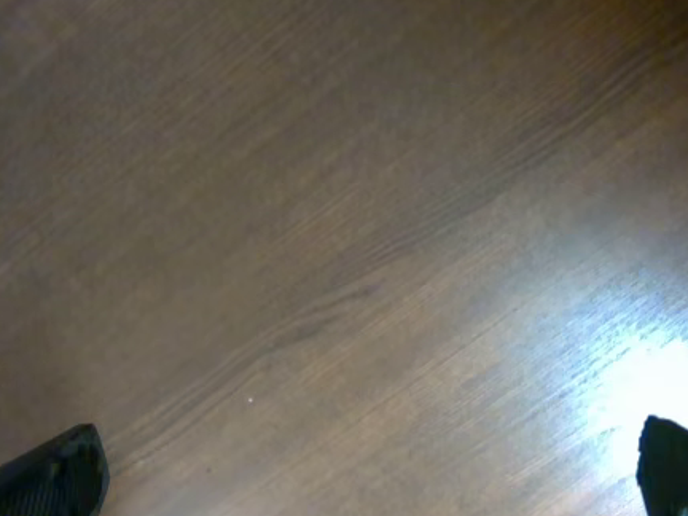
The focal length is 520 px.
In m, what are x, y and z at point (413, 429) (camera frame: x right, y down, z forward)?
(0.053, 0.131, 0.392)

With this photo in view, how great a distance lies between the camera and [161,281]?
384 mm

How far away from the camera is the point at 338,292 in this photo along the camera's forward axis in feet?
1.26

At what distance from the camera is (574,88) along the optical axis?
36.6 cm

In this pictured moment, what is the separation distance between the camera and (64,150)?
377mm

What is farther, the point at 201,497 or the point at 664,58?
the point at 201,497

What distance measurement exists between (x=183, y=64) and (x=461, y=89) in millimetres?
198

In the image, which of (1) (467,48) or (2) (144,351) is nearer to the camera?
(1) (467,48)

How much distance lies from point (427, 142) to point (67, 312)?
29.5cm

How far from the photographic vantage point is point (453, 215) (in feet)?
1.23

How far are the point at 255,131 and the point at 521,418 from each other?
0.958ft

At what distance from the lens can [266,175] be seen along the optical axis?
37.6cm

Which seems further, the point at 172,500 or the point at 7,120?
the point at 172,500

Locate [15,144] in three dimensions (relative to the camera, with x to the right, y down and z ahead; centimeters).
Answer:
(-23.8, -8.3, 37.7)

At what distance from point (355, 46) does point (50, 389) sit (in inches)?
13.46

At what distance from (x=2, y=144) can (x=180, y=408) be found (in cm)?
23.3

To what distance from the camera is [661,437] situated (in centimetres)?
8.7

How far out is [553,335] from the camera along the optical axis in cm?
38.3

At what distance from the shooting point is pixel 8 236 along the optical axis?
384mm

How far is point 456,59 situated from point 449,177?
83 millimetres

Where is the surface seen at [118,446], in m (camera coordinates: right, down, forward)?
(-0.173, 0.145, 0.397)
